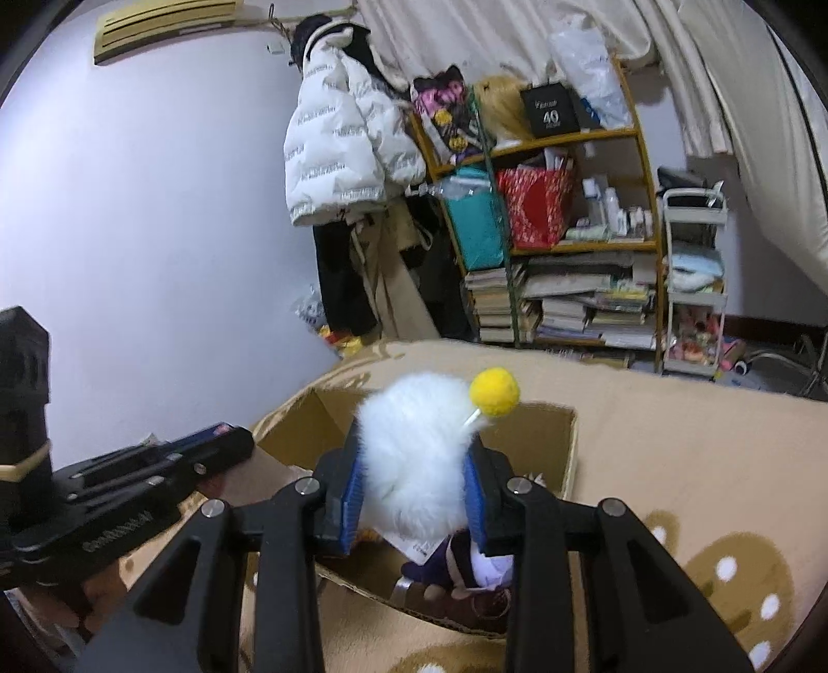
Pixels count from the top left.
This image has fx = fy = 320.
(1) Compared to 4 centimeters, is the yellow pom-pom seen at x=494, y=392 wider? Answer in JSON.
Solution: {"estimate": false}
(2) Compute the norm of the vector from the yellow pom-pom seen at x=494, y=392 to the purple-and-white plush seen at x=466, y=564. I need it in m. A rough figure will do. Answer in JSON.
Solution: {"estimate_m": 0.11}
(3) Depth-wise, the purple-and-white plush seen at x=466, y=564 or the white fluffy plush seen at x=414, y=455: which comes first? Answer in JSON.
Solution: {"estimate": "white fluffy plush"}
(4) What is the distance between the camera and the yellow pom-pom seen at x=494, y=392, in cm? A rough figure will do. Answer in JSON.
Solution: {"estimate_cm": 10}
